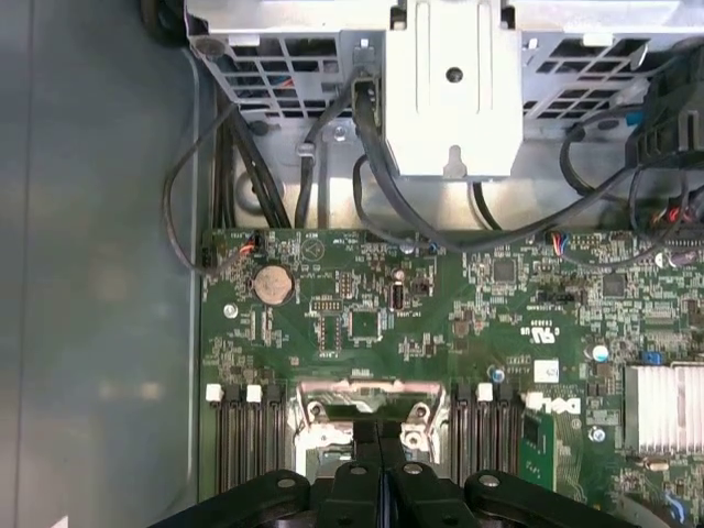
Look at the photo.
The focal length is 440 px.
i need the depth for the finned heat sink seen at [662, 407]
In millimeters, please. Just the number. 219
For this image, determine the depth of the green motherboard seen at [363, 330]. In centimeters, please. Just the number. 23.2
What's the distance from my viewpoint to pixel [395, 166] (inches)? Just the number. 6.1
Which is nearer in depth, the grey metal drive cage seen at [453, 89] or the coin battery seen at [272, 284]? grey metal drive cage
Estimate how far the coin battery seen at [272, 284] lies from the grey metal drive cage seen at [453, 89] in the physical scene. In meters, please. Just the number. 0.129
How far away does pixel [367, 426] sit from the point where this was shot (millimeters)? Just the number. 152
